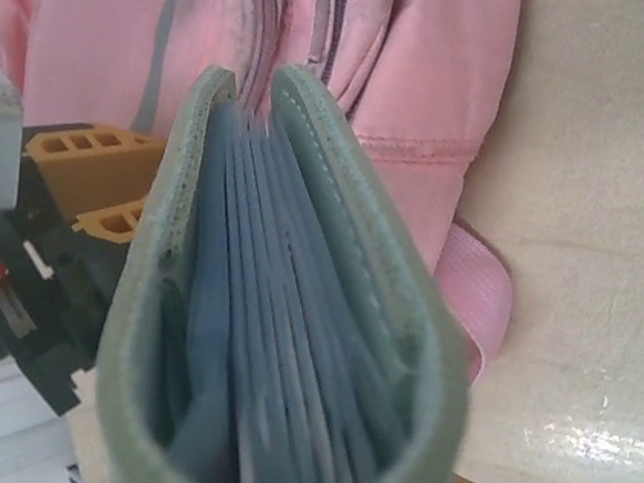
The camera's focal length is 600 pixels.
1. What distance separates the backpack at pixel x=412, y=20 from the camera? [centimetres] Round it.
The camera is 18 cm from the backpack at pixel x=412, y=20.
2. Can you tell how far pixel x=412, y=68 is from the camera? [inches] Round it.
It's roughly 7 in from the lens.
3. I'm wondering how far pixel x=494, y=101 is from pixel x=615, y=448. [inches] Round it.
About 5 in.
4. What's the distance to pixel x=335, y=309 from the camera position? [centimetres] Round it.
Looks like 7 cm.
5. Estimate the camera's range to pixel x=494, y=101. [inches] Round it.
It's roughly 8 in from the lens.
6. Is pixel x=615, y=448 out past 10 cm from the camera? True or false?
true
